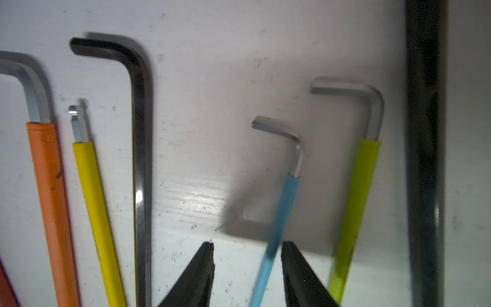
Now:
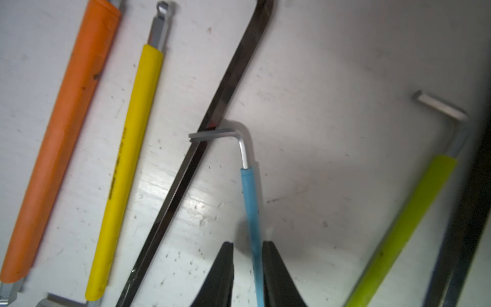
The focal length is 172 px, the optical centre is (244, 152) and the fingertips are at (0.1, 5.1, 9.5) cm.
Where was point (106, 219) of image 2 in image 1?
[105, 274]
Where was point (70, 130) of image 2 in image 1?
[58, 219]
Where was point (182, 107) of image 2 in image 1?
[122, 174]
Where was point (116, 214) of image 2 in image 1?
[110, 269]
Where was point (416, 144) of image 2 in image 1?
[335, 133]
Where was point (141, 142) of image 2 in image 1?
[105, 211]
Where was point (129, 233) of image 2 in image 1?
[127, 279]
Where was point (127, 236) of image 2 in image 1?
[127, 281]
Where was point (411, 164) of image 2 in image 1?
[338, 155]
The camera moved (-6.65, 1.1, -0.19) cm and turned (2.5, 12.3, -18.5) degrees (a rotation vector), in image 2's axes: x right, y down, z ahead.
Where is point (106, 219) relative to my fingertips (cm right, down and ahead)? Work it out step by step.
Same point in image 1: (105, 274)
Lens distortion: small
Corrected for the turn = (105, 274) rotated by (-2.5, -12.3, 18.5) degrees = (-25, 248)
Parallax in x = -25 - 106 = -131 px
Pixels from centre = -25 - 244 = -269 px
Depth = (focal length * move right - pixels from centre * move ahead) / parallax = (172 * (-6.65) - (-269) * (-0.19)) / (-131) = (-1143.8 - 51.11) / (-131) = -1194.91 / (-131) = 9.1 cm
Right of the camera: about -7.3 cm
Down from the camera: about 3.3 cm
Offset = (right, down, depth) - fingertips = (-7.3, 3.3, 9.1) - (0.1, 5.1, 9.5) = (-7.4, -1.8, -0.4) cm
Would closing now pinch that exact spot? no
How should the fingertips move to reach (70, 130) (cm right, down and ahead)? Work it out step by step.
Same point in image 1: (58, 219)
Lens distortion: small
Corrected for the turn = (58, 219) rotated by (-2.5, -12.3, 18.5) degrees = (-72, 160)
Parallax in x = -72 - 70 = -142 px
Pixels from centre = -72 - 244 = -316 px
Depth = (focal length * move right - pixels from centre * move ahead) / parallax = (172 * (-6.65) - (-316) * (-0.19)) / (-142) = (-1143.8 - 60.04) / (-142) = -1203.84 / (-142) = 8.5 cm
Right of the camera = (x - centre x) * depth / focal length = (70 - 244) * 8.5 / 172 = -8.6 cm
Down from the camera = (y - centre y) * depth / focal length = (130 - 152) * 8.5 / 172 = -1.1 cm
Offset = (right, down, depth) - fingertips = (-8.6, -1.1, 8.5) - (0.1, 5.1, 9.5) = (-8.7, -6.2, -1.0) cm
Would closing now pinch that exact spot? no
